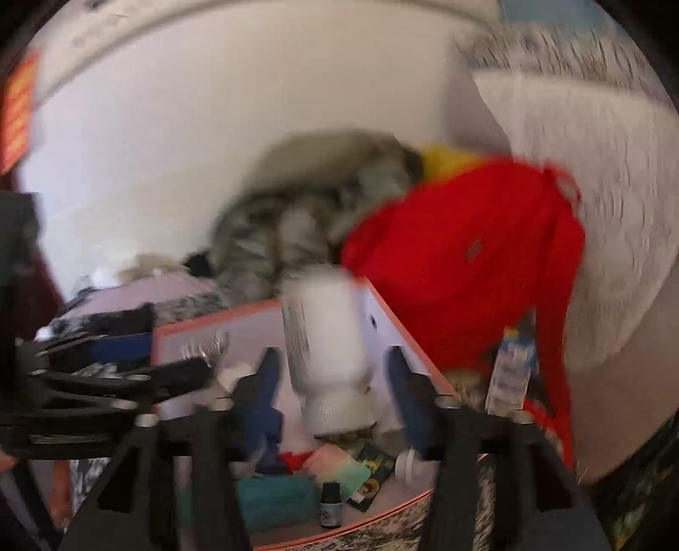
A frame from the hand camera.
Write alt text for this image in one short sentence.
A gripper's jaws in front of an open box of assorted items, with a red bag behind it.
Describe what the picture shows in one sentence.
A blurry wide-angle view shows a white bottle upside down near dark gripper jaws, above an open container of small items, with a red bag and a heap of greyish-green fabric behind.
is the box @ <238, 321> more distant from the lens than point <313, 122>
Reply YES or NO.
NO
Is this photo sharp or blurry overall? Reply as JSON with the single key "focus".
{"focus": "blurry"}
